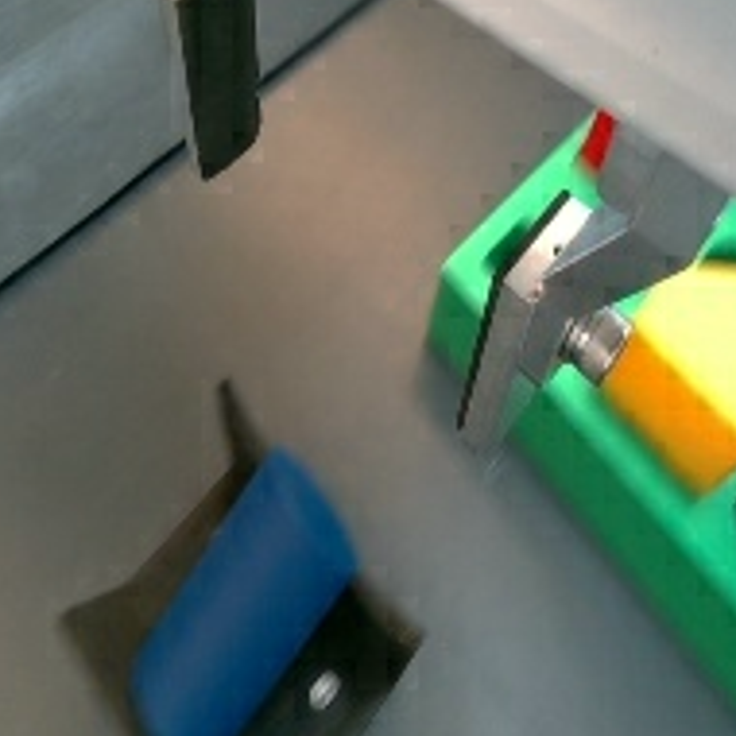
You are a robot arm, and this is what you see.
the surface at column 699, row 420 ↔ the surface at column 160, row 668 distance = 24 centimeters
measured distance the surface at column 466, row 102 to the surface at column 552, row 621 = 29 centimeters
nearest pick (the surface at column 466, row 102, the surface at column 699, row 420) = the surface at column 699, row 420
camera distance the surface at column 552, row 621 minus the surface at column 160, row 668 = 7 centimeters
